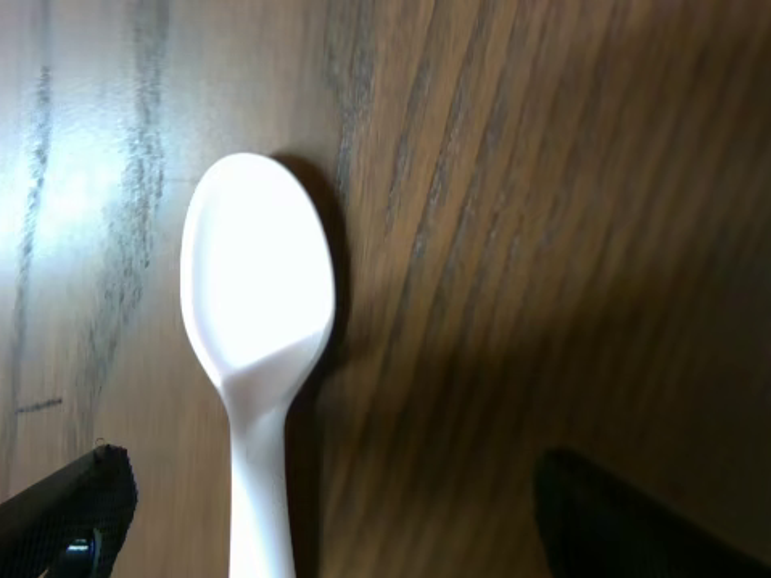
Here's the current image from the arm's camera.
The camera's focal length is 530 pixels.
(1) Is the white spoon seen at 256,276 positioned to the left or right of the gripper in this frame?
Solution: left
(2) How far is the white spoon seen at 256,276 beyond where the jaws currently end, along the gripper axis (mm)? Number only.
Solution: 31
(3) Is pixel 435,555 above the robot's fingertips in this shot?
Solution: no
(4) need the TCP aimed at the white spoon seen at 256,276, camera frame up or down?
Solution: up
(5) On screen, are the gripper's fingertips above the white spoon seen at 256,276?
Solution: no
